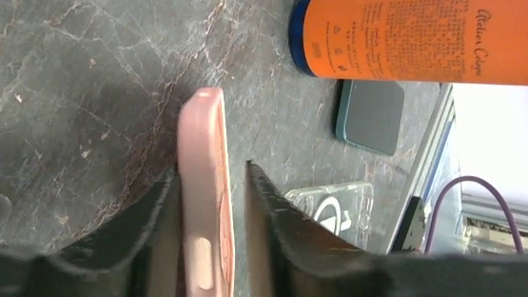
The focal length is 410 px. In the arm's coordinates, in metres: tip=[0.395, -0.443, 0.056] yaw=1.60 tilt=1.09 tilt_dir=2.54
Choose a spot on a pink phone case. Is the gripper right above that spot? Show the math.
Pink phone case: pixel (202, 117)
Going straight down, the gripper lands at: (139, 158)
Offset right in the image ≈ -0.008 m (measured parallel to the ground, though from here the point appears right of the landing spot)
Offset up in the image ≈ 0.020 m
Image right, in the arm's axes = (cos(yaw), sin(yaw)) = (cos(1.60), sin(1.60)) = (-0.029, 1.000)
Image up, in the arm's axes = (-sin(yaw), cos(yaw)) = (-1.000, -0.029)
Move = offset right × image right + offset up × image up = -0.008 × (-0.029, 1.000) + 0.020 × (-1.000, -0.029) = (-0.020, -0.009) m
Goal = tip + move = (0.395, -0.443) + (-0.020, -0.009) = (0.375, -0.452) m
Distance to move = √((-0.020)² + (-0.009)²) = 0.022 m
Lined up (within 0.02 m)? 0.022 ≥ 0.02, so no
